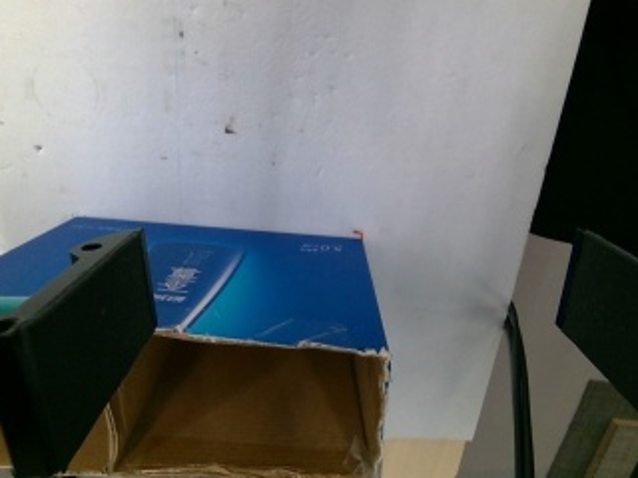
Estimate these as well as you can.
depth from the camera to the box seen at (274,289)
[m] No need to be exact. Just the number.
0.27
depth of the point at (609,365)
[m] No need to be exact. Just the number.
0.09
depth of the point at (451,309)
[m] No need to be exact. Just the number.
0.39
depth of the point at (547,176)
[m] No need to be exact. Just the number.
0.43
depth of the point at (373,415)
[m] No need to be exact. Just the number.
0.25
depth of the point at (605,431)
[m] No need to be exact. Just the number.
1.23
